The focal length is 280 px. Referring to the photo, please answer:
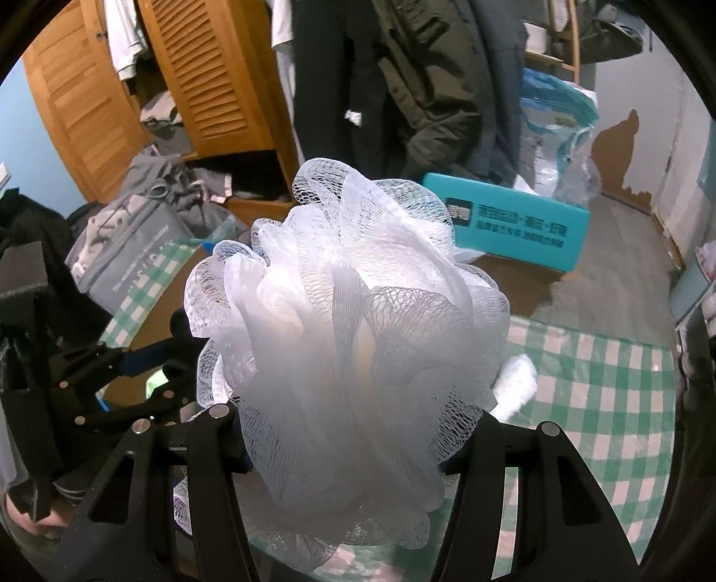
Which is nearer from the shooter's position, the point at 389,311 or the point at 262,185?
the point at 389,311

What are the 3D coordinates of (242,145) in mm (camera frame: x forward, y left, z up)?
(723, 321, 442)

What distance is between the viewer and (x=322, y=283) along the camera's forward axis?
0.252 feet

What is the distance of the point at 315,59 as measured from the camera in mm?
405

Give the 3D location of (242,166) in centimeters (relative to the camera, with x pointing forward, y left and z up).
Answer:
(100.4, 43.0, 51.0)

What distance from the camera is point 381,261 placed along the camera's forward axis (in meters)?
0.080

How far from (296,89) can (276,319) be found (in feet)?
1.992

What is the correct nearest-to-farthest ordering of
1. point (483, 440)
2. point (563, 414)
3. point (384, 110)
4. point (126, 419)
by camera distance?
point (483, 440) → point (126, 419) → point (563, 414) → point (384, 110)

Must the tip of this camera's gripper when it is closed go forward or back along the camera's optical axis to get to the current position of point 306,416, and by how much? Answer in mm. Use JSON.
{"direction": "back", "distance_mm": 60}

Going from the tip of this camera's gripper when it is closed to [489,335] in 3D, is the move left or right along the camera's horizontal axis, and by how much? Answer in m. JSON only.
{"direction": "right", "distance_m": 0.041}

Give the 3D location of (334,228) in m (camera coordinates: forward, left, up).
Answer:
(0.081, 0.004, 0.018)

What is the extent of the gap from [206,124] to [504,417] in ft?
3.387

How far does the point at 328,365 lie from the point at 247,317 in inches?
1.03

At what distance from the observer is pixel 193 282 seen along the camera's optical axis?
10.7 cm

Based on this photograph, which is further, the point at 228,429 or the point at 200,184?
the point at 200,184

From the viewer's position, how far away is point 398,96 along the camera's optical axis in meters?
0.454

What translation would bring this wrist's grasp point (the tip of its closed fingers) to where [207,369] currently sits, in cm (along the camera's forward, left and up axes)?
(0.1, 7.6, -0.6)

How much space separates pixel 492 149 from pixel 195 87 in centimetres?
83.2

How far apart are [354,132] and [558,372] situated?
1.895 feet

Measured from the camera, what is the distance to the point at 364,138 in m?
0.520

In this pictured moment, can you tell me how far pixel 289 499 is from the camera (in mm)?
66

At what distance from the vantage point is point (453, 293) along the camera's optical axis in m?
0.077

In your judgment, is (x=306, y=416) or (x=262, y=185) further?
(x=262, y=185)

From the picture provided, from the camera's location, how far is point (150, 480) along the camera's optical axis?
0.144 feet

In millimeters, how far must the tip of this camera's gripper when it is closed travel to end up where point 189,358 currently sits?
116

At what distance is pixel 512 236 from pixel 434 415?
48.8 centimetres

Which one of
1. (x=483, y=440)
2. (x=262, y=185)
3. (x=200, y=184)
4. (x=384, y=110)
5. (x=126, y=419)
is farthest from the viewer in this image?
(x=262, y=185)
